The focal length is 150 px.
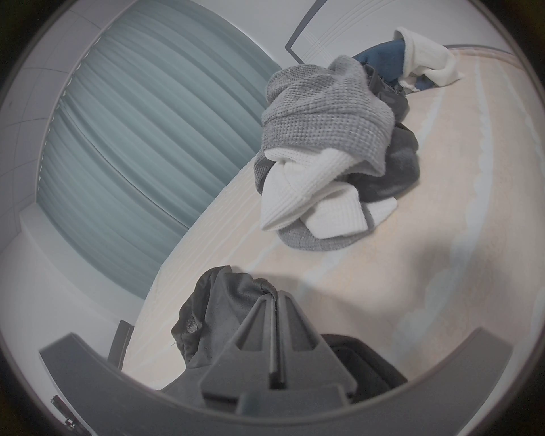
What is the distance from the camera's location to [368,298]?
0.076m

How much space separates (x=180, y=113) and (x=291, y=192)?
4.594 feet

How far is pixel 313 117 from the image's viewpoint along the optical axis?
77 millimetres

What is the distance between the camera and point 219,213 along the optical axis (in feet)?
1.797

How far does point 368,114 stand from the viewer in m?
0.064

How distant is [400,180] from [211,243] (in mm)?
411

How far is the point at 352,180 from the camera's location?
0.319 feet

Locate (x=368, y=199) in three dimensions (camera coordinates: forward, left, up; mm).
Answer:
(104, -77, 15)

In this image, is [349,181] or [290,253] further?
[290,253]

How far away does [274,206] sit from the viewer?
4.58 inches

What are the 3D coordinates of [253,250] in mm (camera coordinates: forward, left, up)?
(207, 27, -46)

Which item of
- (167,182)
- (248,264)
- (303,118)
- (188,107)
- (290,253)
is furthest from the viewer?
(167,182)

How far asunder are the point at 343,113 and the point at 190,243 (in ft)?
2.375

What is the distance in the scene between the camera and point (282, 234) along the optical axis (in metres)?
0.145

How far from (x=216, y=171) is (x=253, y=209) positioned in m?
1.071

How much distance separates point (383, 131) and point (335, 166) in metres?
0.038

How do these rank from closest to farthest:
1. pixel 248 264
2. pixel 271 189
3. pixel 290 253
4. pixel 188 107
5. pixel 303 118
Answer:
pixel 303 118 → pixel 271 189 → pixel 290 253 → pixel 248 264 → pixel 188 107

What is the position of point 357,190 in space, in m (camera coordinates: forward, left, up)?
(0.095, -0.061, 0.019)

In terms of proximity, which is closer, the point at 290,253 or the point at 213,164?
the point at 290,253

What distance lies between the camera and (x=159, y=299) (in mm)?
474

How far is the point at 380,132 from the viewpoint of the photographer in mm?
66

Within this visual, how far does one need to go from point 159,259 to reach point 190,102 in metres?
1.635

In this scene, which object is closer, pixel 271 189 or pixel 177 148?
pixel 271 189
